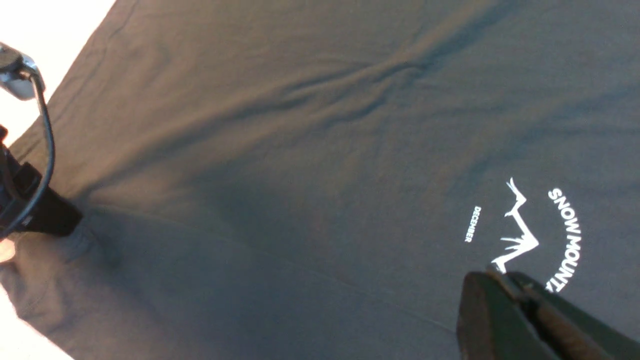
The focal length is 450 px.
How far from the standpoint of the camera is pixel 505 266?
323 millimetres

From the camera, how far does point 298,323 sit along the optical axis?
32.9 cm

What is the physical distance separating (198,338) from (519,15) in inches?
15.11

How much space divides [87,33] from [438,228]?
16.47 inches

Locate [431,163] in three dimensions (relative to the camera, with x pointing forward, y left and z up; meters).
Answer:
(0.364, -0.082, 0.020)

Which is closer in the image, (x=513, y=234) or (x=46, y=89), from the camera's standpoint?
(x=513, y=234)

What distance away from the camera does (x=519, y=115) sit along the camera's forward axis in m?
0.369

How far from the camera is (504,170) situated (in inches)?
13.85

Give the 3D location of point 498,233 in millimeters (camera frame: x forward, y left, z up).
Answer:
(333, -124, -33)

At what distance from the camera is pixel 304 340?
324 mm

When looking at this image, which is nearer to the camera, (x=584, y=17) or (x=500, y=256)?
(x=500, y=256)

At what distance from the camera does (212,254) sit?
362mm

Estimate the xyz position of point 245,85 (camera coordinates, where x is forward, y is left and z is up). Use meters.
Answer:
(0.425, 0.078, 0.096)

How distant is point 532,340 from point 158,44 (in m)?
0.468

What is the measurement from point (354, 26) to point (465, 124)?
147 millimetres

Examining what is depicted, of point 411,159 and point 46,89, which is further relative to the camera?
point 46,89

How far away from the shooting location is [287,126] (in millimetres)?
398

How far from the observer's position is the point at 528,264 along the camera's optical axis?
1.054 feet

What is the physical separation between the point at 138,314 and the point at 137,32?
294 millimetres

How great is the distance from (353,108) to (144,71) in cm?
21.8

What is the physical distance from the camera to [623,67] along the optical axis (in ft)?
1.219
